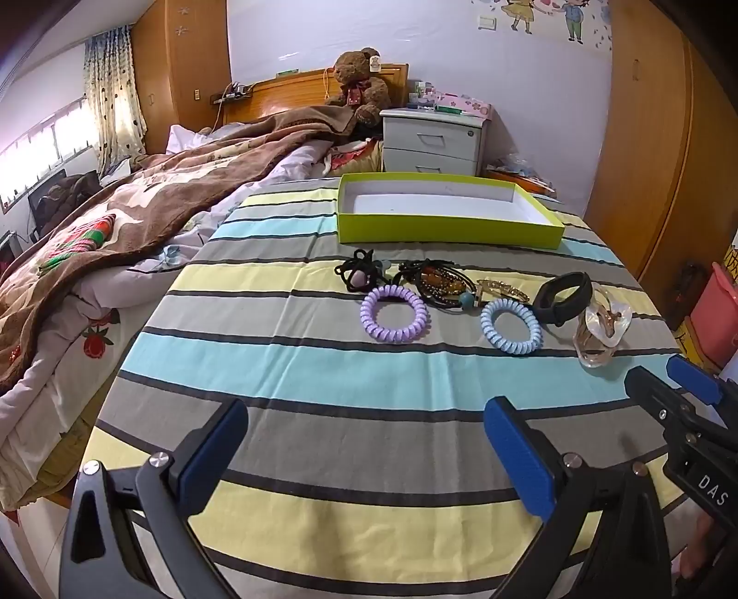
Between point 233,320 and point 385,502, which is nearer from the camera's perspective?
point 385,502

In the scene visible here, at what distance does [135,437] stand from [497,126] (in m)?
1.653

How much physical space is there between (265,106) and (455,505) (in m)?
2.190

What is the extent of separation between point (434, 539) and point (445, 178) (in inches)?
17.07

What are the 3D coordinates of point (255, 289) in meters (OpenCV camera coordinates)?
(-0.102, -0.025, 0.248)

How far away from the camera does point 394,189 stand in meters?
0.391

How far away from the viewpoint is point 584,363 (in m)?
0.174

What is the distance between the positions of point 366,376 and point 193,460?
128 mm

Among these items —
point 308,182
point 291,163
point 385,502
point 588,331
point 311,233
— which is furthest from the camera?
point 291,163

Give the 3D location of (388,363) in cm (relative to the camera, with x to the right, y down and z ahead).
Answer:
(1.6, 3.1, 18.9)

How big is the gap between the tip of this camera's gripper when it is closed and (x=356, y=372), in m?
0.054

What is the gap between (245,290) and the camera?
247mm

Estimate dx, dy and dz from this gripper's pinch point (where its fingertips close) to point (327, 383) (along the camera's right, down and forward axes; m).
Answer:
(-0.024, 0.008, 0.048)

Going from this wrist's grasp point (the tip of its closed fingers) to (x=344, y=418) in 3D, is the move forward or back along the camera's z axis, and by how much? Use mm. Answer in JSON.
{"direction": "forward", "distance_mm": 30}

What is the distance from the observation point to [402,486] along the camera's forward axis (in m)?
0.130

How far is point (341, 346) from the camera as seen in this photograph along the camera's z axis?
7.88 inches

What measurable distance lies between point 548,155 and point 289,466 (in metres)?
1.623

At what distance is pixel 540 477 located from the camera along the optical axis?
0.062 m

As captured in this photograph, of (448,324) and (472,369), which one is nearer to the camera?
(472,369)

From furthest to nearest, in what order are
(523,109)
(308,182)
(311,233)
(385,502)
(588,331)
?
(523,109)
(308,182)
(311,233)
(588,331)
(385,502)

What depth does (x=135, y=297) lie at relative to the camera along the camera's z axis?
0.400 m

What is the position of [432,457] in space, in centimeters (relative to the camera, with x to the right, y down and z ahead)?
(3.8, 7.8, 14.1)

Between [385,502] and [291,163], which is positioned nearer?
[385,502]

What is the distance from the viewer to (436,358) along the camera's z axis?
190mm

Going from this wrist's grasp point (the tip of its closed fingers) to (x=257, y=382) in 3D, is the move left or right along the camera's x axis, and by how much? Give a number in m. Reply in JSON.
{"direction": "left", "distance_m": 0.072}

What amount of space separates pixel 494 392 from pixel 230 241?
1.070 ft

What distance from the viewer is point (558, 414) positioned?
0.152 meters
